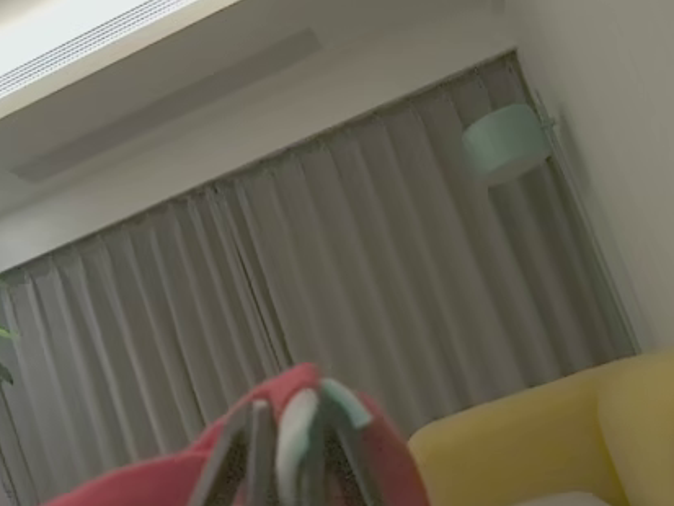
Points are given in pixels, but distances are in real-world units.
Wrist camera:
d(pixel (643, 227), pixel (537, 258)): 0.99 m
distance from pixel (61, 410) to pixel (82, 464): 0.29 m
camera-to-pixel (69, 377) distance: 3.78 m
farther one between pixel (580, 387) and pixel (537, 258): Pixel (537, 258)
